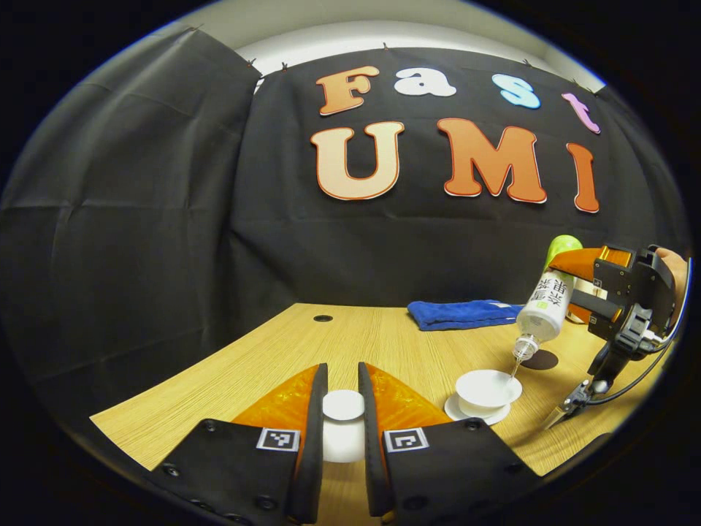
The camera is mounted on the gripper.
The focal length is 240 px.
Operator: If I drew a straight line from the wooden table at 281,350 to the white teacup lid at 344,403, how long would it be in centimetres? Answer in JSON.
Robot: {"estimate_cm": 38.5}
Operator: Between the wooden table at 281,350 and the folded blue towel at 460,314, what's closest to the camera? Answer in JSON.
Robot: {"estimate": "wooden table"}
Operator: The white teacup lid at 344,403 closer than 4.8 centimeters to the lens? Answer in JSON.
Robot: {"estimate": false}
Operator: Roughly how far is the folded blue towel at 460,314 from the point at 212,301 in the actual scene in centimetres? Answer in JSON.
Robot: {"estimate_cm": 71.1}
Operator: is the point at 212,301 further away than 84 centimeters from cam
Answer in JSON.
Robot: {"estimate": false}
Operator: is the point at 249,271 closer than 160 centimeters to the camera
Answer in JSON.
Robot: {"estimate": true}
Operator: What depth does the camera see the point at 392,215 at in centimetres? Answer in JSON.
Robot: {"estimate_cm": 72.3}
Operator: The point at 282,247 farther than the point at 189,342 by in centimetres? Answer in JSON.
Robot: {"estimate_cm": 31.9}
